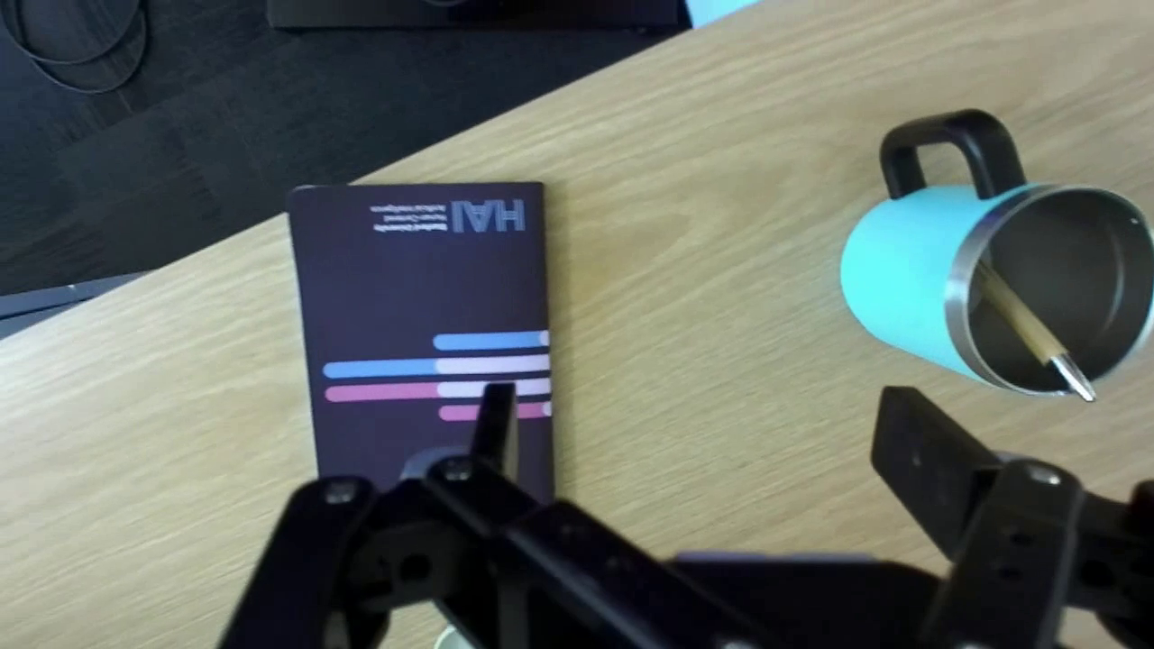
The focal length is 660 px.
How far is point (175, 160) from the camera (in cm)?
112.1
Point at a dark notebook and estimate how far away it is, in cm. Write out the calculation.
Position in the image: (418, 253)
Endpoints: (305, 348), (548, 338)
Apparent size = √((548 − 305)² + (348 − 338)²) = 243 px
Actual size ≈ 13.3 cm
Depth = focal length × actual size ÷ apparent size = 660 × 13.3 ÷ 243 = 36.1 cm
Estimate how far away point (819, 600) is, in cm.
8.8
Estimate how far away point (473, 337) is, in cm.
37.0
